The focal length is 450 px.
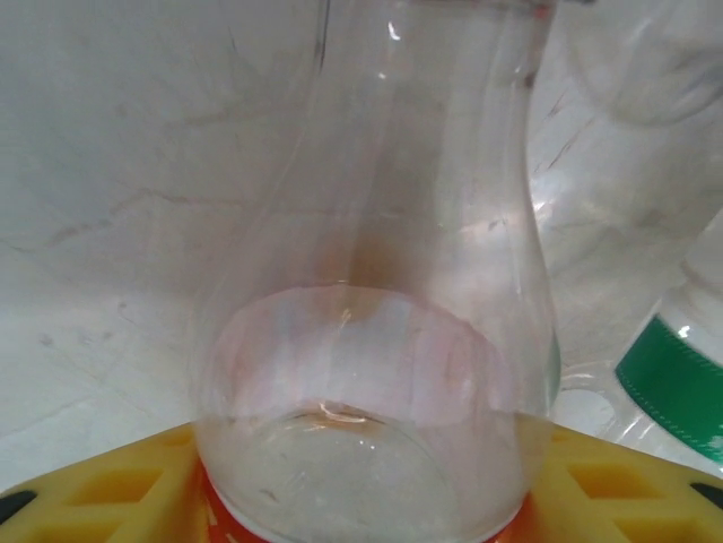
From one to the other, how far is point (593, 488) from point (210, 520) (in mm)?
65

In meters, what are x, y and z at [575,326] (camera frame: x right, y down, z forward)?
(0.063, 0.015, 0.125)

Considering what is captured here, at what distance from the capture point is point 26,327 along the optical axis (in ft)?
0.376

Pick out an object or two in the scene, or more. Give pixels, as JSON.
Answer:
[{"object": "clear bottle", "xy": [373, 283]}]

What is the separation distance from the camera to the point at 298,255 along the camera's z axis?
0.347ft

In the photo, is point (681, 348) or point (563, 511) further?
point (681, 348)

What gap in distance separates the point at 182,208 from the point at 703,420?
0.117 metres

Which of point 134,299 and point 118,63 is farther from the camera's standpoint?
point 134,299

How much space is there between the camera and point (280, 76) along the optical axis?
8.7cm

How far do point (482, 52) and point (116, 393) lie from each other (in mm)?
130

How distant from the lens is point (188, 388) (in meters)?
0.127

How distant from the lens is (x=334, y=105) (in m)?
0.091

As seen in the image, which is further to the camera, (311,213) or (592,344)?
(592,344)

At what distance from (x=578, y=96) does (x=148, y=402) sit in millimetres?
138

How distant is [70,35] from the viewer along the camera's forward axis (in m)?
0.082

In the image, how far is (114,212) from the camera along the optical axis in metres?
0.100

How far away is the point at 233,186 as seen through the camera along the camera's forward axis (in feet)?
0.323

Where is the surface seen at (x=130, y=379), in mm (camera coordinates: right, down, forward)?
(-64, 30, 126)
